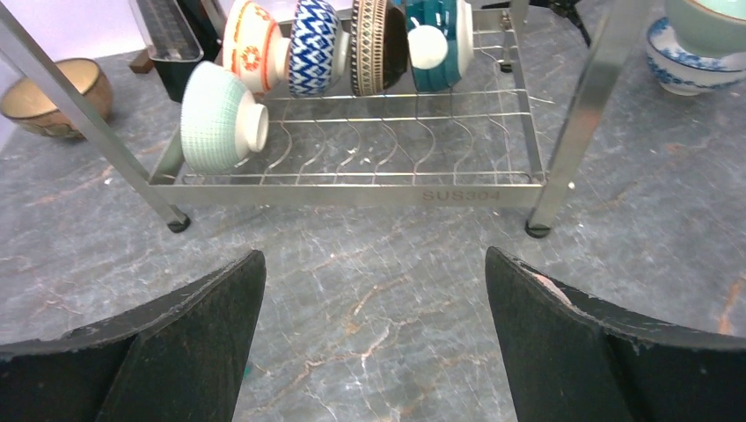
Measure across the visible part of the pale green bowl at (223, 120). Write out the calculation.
Actual span ≈ 10.0 cm
Opposite edges: (224, 69), (224, 173)
Span in pixels = 173 − 69 = 104 px
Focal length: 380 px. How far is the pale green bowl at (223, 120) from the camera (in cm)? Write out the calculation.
Distance = focal length × actual span ÷ span in pixels = 380 × 10.0 ÷ 104 = 36.5 cm
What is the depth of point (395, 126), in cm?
47.5
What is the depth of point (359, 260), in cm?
37.1
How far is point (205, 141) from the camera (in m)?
0.346
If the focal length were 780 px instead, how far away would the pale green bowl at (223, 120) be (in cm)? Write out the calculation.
Distance = focal length × actual span ÷ span in pixels = 780 × 10.0 ÷ 104 = 75.0 cm
